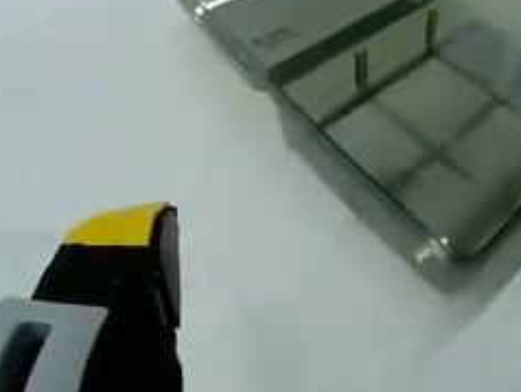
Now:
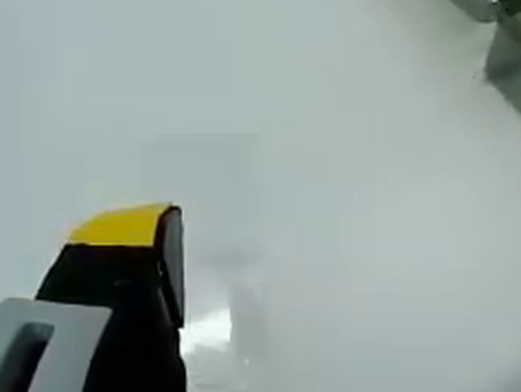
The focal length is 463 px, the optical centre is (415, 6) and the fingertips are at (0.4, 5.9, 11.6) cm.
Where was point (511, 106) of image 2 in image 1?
[312, 172]
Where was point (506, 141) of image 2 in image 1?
[310, 208]
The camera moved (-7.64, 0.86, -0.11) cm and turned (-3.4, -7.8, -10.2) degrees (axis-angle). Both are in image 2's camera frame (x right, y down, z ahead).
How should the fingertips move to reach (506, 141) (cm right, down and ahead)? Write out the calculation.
In image 1: (310, 208)
Lens distortion: too large to triangulate
Depth by eye ≈ 20.0 cm
Right of the camera ≈ 4.1 cm
Down from the camera ≈ 6.1 cm
From the fingertips = (right, down, depth) - fingertips = (4.1, 6.1, 20.0) - (0.4, 5.9, 11.6) = (3.7, 0.2, 8.4) cm
Between the fingers? no
